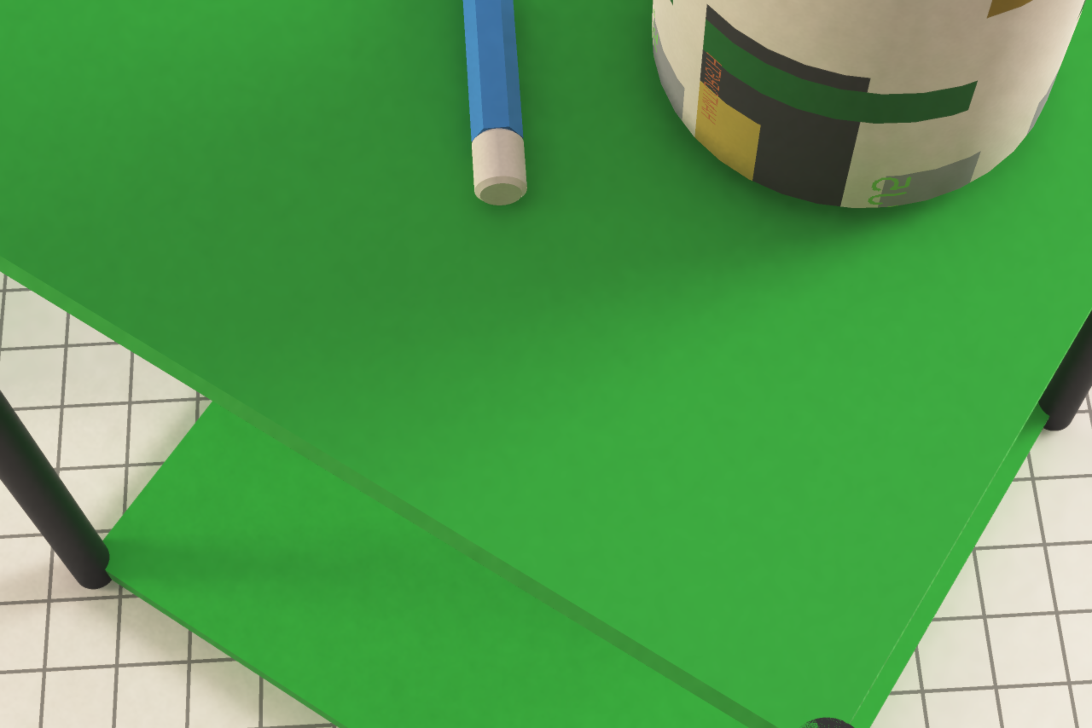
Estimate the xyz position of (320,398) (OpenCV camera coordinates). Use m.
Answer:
(-0.042, 0.006, 0.347)

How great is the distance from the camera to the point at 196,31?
1.259ft

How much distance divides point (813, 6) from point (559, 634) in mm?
331

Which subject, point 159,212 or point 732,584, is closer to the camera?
point 732,584

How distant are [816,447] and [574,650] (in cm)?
27.0

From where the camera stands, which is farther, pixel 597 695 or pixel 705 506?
pixel 597 695

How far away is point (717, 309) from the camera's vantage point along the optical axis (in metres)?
0.353

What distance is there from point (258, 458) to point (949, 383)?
331 mm

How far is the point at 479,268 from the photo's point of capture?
358 mm

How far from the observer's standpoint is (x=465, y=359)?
1.148 feet

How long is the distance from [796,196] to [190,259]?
0.117 metres

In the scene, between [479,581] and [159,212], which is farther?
[479,581]

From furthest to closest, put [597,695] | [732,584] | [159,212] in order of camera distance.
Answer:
[597,695], [159,212], [732,584]

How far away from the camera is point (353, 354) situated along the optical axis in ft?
1.151

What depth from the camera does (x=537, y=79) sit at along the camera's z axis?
0.377 meters

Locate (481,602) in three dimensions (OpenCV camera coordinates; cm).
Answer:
(-2.1, 7.7, 60.4)

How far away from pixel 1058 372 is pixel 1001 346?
0.884 feet

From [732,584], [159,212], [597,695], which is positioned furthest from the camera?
[597,695]

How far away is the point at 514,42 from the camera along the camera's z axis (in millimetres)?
374

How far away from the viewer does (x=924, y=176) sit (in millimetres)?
347

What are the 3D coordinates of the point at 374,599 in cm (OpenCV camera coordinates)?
(-5.5, 7.6, 60.5)

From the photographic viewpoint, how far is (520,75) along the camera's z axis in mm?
377

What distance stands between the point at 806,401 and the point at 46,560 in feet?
1.173
